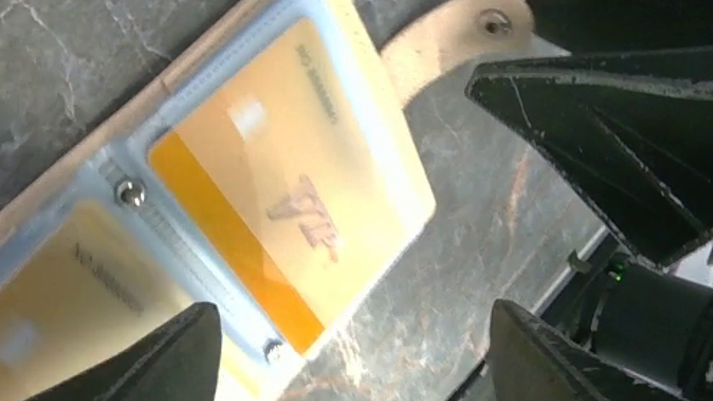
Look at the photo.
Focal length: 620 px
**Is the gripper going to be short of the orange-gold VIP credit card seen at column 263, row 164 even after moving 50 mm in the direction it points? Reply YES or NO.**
NO

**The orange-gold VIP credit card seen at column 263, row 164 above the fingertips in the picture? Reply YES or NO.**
YES

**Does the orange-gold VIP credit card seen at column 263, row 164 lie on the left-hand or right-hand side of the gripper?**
left

